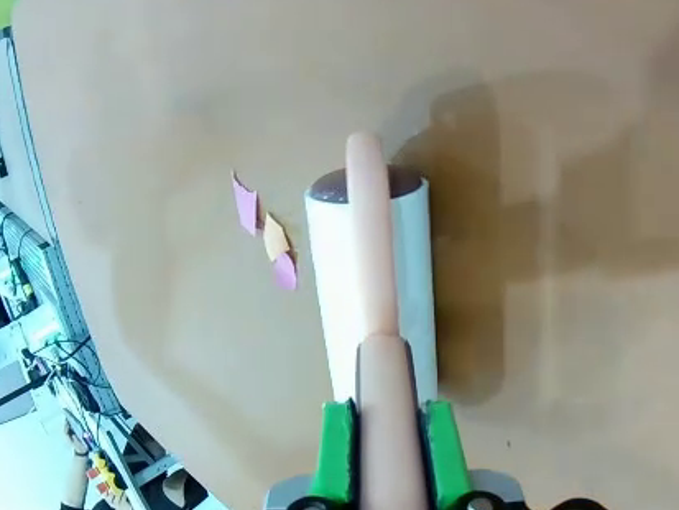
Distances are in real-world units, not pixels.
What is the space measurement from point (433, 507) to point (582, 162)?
0.341 feet

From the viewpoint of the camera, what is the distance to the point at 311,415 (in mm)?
354

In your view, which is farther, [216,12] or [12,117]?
[12,117]

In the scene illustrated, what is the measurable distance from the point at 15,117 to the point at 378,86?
1.59m

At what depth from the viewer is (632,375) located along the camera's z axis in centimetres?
16.7

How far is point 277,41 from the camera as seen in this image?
0.854ft

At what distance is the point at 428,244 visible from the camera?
20.7 cm

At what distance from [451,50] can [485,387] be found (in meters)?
0.13

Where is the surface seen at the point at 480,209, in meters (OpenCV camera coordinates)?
(0.047, -0.016, 0.197)

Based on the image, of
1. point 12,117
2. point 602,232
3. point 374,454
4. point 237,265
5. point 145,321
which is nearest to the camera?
point 374,454

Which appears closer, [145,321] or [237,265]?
[237,265]

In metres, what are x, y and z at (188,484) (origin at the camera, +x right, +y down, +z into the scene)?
(-0.574, 0.831, 2.041)

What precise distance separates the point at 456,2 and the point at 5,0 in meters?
2.45

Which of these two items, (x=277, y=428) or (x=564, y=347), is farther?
(x=277, y=428)

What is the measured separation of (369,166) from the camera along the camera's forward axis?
178 mm

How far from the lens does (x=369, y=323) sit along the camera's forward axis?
178 mm

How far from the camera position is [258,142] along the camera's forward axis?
0.977 feet

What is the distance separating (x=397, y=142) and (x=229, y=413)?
328 mm

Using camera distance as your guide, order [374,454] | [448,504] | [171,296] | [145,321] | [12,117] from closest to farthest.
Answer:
[448,504] → [374,454] → [171,296] → [145,321] → [12,117]

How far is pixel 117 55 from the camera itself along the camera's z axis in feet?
1.40

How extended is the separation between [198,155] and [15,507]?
2.82m

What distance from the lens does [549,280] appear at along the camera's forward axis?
18.3 centimetres

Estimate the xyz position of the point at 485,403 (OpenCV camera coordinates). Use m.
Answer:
(0.058, 0.059, 0.225)
